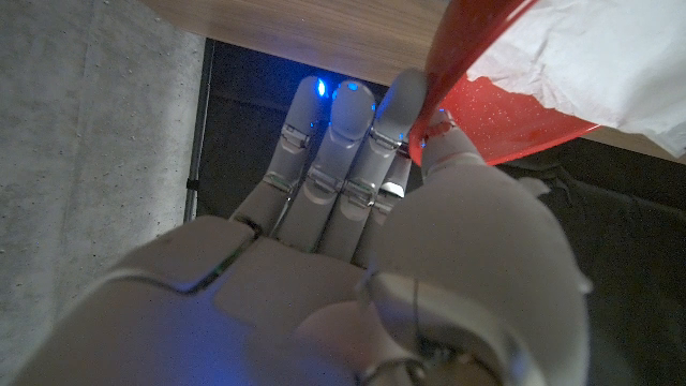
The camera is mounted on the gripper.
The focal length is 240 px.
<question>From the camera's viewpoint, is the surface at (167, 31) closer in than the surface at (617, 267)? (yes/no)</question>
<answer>No</answer>
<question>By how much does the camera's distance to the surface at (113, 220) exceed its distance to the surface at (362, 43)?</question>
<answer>0.178 m</answer>
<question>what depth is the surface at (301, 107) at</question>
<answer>0.108 m</answer>
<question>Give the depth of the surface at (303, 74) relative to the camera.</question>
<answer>0.524 m</answer>
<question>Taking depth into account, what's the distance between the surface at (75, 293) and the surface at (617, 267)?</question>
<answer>1.056 m</answer>
